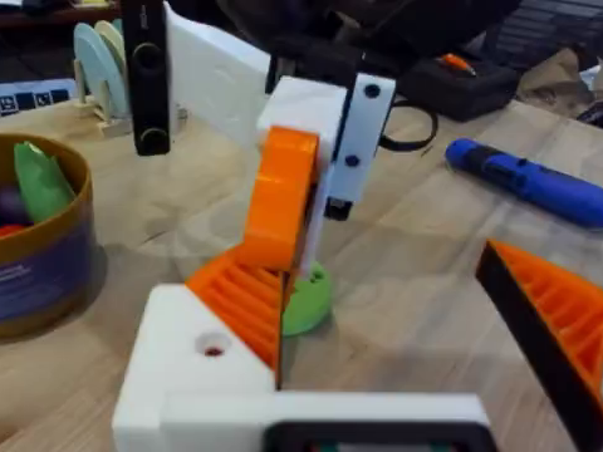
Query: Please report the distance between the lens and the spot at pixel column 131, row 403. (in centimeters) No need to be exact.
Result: 9 centimeters
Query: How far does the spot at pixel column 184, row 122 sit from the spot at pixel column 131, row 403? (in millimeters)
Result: 577 millimeters
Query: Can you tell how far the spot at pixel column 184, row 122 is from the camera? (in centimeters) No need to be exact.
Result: 62 centimeters
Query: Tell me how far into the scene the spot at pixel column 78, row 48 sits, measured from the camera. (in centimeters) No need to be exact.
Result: 54 centimeters
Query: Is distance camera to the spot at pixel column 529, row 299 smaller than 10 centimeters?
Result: nope
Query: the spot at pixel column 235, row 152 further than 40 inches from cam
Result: nope
